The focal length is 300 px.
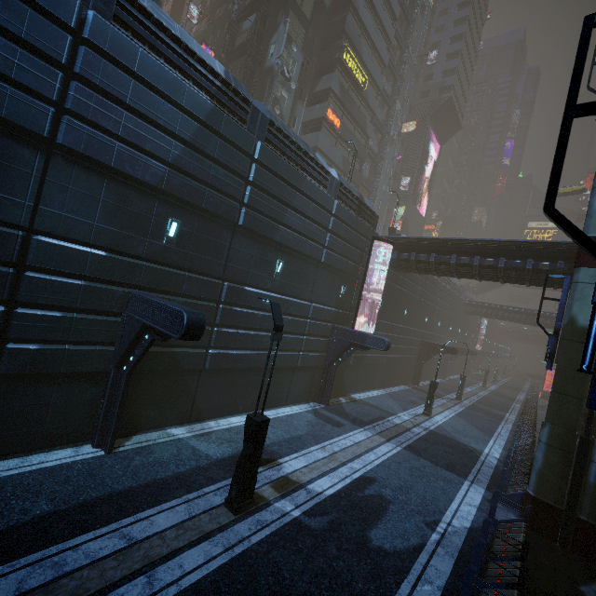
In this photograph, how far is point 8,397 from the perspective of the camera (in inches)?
307

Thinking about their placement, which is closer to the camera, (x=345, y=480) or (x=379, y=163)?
(x=345, y=480)

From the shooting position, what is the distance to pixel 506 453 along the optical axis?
17.3 m

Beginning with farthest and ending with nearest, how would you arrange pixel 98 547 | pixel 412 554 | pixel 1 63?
pixel 412 554 > pixel 1 63 > pixel 98 547

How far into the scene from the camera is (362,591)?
21.1 feet

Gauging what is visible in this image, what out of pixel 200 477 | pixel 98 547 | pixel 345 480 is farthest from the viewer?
pixel 345 480

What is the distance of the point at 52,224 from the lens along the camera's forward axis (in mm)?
7902

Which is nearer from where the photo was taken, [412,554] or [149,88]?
[412,554]

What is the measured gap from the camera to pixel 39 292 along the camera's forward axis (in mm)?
7762

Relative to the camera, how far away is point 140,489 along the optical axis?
789 cm

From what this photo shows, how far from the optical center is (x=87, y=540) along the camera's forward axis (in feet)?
20.1

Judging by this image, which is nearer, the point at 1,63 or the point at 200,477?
the point at 1,63

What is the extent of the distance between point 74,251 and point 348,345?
13854 millimetres

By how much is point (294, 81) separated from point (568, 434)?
104ft

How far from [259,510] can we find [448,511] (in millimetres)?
6625

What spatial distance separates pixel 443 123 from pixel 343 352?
55300 millimetres

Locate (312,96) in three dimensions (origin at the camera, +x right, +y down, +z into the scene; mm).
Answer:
(1508, -21069, 31141)

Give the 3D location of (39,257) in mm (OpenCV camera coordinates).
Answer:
(-6633, -1040, 7648)

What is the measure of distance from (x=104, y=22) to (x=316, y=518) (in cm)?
1457

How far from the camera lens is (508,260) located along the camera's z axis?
17781 mm

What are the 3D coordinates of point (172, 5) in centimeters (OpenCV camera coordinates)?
(-1647, -3851, 3919)

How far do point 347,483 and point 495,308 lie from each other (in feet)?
139

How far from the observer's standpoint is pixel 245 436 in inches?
314
